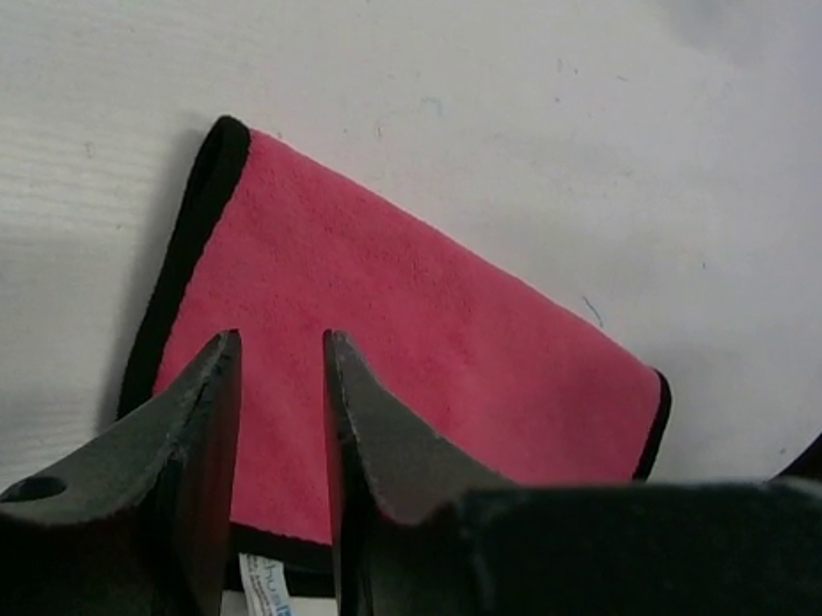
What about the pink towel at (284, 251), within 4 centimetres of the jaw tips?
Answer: nope
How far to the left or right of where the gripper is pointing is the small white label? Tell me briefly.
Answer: 1.2 centimetres left, approximately.
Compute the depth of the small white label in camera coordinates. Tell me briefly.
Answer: Somewhere near 23.9 centimetres.
